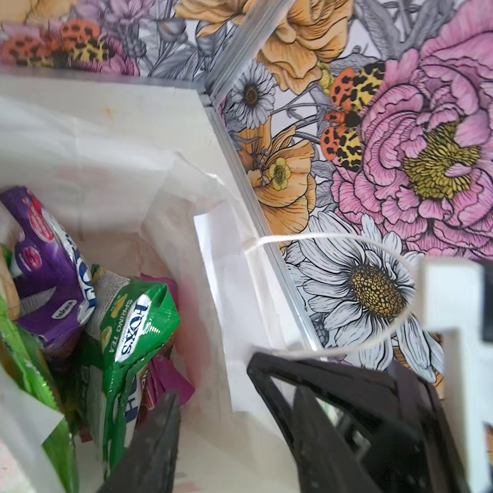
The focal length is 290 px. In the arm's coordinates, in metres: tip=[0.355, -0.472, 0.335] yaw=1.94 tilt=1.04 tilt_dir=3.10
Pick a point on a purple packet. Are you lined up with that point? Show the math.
Purple packet: at (46, 265)
Going straight down, the gripper lands at: (120, 401)
Offset right in the image ~ -0.062 m
Offset up in the image ~ 0.085 m
Image right, in the arm's axes = (cos(yaw), sin(yaw)) = (cos(1.94), sin(1.94)) = (-0.361, 0.933)
Image up, in the arm's axes = (-sin(yaw), cos(yaw)) = (-0.933, -0.361)
Move = offset right * image right + offset up * image up = -0.062 * (-0.361, 0.933) + 0.085 * (-0.933, -0.361) = (-0.057, -0.089) m
Goal = tip + move = (0.355, -0.472) + (-0.057, -0.089) = (0.298, -0.561) m
Distance to move = sqrt((-0.057)**2 + (-0.089)**2) = 0.106 m
Lined up (within 0.02 m)? 0.106 >= 0.02, so no
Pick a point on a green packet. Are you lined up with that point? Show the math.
Green packet: at (29, 373)
Going straight down, the gripper lands at: (120, 401)
Offset right in the image ~ -0.057 m
Offset up in the image ~ 0.013 m
Image right, in the arm's axes = (cos(yaw), sin(yaw)) = (cos(1.94), sin(1.94)) = (-0.361, 0.933)
Image up, in the arm's axes = (-sin(yaw), cos(yaw)) = (-0.933, -0.361)
Move = offset right * image right + offset up * image up = -0.057 * (-0.361, 0.933) + 0.013 * (-0.933, -0.361) = (0.008, -0.058) m
Goal = tip + move = (0.355, -0.472) + (0.008, -0.058) = (0.363, -0.530) m
Distance to move = sqrt(0.008**2 + (-0.058)**2) = 0.059 m
Lined up (within 0.02 m)? 0.059 >= 0.02, so no
